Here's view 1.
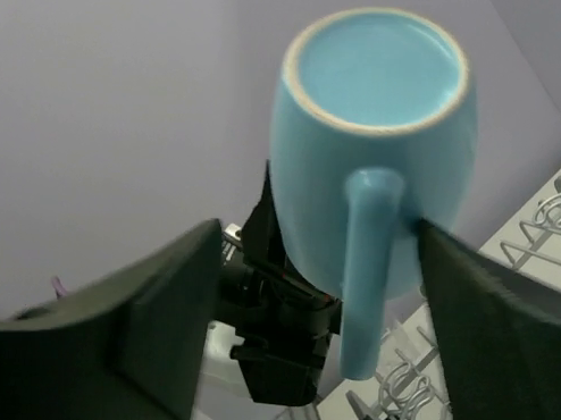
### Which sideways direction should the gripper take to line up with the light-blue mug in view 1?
right

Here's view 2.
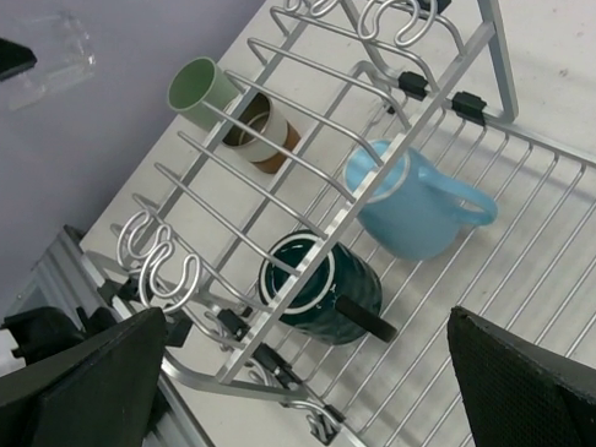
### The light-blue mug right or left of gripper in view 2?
right

